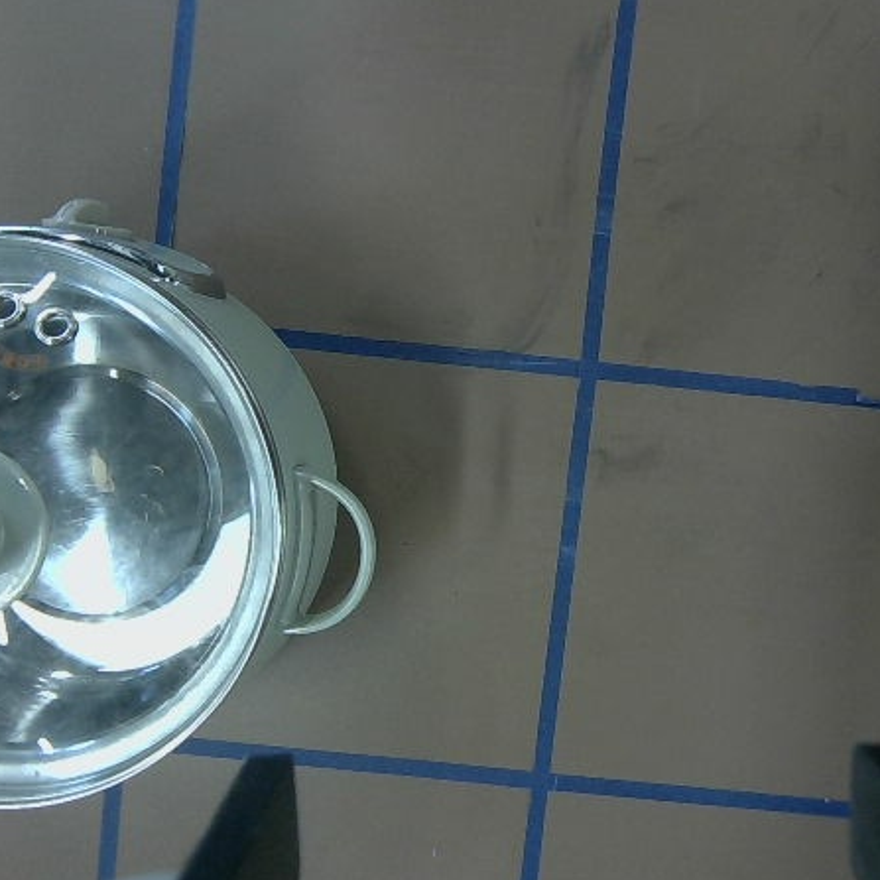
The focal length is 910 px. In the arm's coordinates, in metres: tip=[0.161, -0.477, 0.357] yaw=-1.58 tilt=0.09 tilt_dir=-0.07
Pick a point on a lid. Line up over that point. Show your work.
Lid: pixel (75, 528)
Going straight down, the gripper lands at: (519, 532)
Error right in the image ≈ -0.210 m
Error up in the image ≈ 0.015 m
Image right, in the arm's axes = (cos(yaw), sin(yaw)) = (cos(-1.58), sin(-1.58)) = (-0.009, -1.000)
Image up, in the arm's axes = (-sin(yaw), cos(yaw)) = (1.000, -0.009)
Move = error right × image right + error up × image up = -0.210 × (-0.009, -1.000) + 0.015 × (1.000, -0.009) = (0.017, 0.210) m
Goal = tip + move = (0.161, -0.477) + (0.017, 0.210) = (0.178, -0.267) m
Length of the move = √(0.017² + 0.210²) = 0.211 m
Lined up to begin with (within 0.02 m)? 0.211 ≥ 0.02, so no
